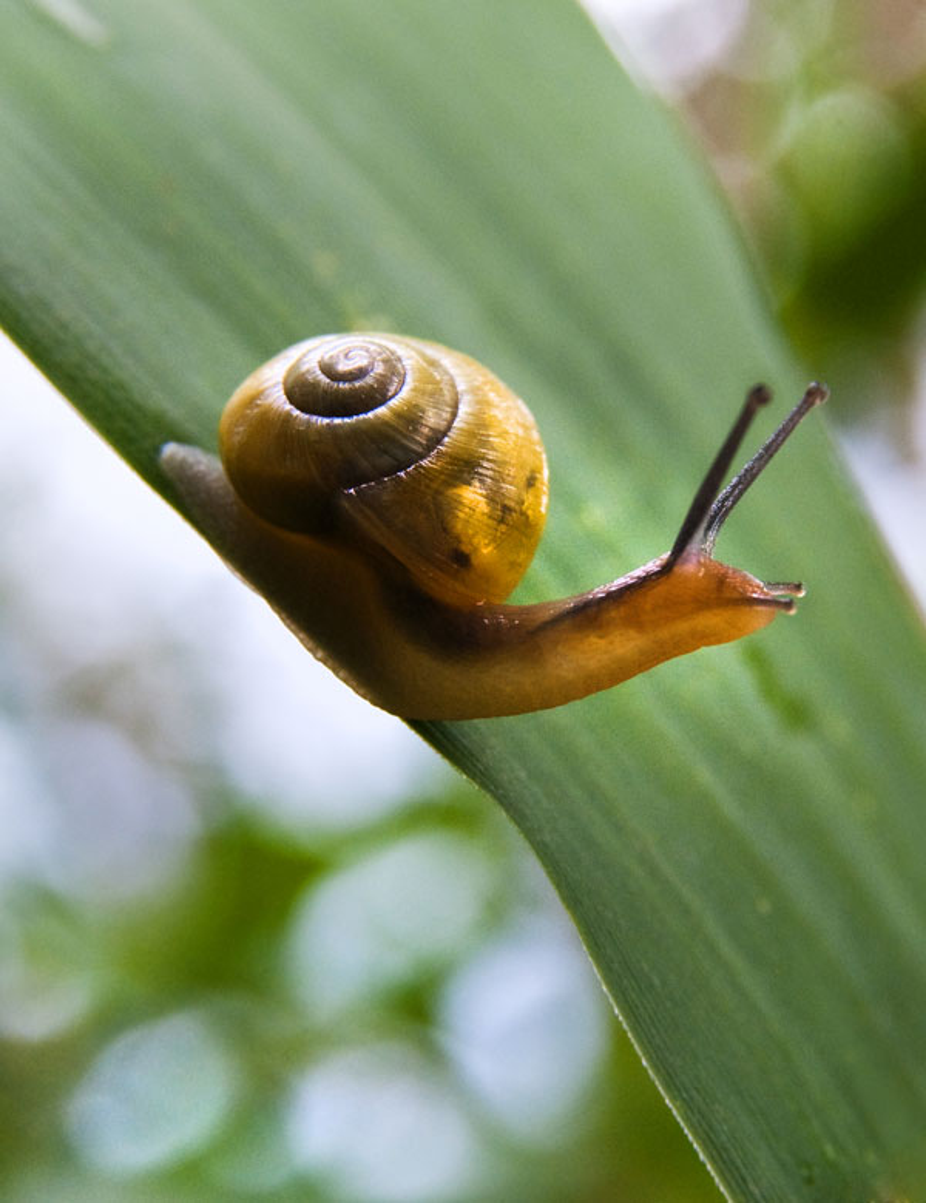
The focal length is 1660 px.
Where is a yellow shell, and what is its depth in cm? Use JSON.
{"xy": [392, 457], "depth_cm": 7.2}
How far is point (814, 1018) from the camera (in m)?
0.06
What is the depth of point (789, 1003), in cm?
6.2
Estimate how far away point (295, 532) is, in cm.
7.4
